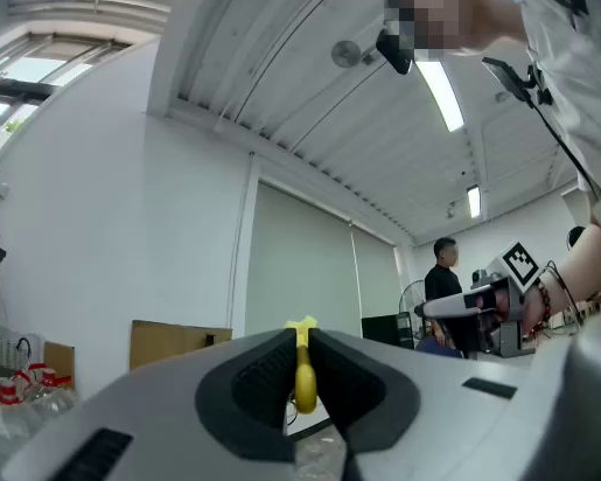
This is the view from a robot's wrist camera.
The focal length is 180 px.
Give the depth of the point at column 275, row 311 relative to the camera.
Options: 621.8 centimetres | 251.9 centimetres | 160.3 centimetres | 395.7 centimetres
160.3 centimetres
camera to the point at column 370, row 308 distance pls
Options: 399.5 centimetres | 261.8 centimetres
261.8 centimetres
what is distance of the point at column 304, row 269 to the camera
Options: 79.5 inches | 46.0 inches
79.5 inches
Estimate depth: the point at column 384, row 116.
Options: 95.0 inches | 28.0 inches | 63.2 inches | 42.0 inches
63.2 inches
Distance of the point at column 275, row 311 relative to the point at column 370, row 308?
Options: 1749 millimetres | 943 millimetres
1749 millimetres
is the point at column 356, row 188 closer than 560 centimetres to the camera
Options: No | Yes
Yes
